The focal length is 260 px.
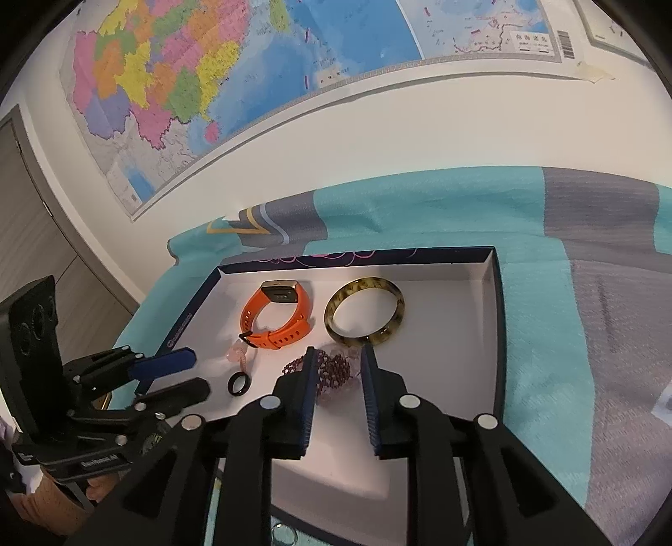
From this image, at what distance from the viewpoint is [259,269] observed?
264 millimetres

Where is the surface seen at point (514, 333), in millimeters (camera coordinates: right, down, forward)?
(112, 27, 134)

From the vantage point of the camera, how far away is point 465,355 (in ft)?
0.46

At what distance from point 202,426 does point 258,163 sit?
31.9 cm

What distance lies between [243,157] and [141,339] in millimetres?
327

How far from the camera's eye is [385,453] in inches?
2.56

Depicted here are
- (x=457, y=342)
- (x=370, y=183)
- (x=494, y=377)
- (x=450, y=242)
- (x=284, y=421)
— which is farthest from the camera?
(x=370, y=183)

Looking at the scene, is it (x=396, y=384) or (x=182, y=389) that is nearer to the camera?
(x=396, y=384)

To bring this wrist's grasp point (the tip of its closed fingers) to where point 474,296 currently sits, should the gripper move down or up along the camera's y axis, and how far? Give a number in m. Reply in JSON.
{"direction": "up", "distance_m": 0.032}

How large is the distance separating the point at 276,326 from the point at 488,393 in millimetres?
174

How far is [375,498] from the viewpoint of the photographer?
4.04 inches

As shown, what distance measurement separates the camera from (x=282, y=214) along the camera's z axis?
32.2 centimetres

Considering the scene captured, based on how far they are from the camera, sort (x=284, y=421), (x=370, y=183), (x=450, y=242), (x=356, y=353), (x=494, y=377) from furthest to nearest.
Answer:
1. (x=370, y=183)
2. (x=450, y=242)
3. (x=356, y=353)
4. (x=494, y=377)
5. (x=284, y=421)

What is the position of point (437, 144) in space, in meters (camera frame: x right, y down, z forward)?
(0.097, -0.141, 0.205)

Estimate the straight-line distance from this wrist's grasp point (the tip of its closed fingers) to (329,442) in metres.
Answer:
0.06

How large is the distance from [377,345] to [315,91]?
246 mm

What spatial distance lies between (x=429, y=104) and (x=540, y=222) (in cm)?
15.5

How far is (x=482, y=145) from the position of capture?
0.19m

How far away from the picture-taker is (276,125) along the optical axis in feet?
0.81

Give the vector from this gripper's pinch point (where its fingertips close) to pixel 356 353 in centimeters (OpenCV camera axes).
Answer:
(1.2, 0.6, 4.0)

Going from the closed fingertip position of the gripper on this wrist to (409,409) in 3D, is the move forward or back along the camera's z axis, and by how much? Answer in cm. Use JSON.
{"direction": "back", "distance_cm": 5.6}

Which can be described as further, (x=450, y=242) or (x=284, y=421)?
(x=450, y=242)

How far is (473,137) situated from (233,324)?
299 mm

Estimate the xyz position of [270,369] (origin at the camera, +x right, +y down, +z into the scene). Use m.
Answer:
(-0.053, 0.062, 0.191)

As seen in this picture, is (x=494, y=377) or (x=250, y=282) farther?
(x=250, y=282)

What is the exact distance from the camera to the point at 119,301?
1024mm

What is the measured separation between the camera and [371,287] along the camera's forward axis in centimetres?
20.8
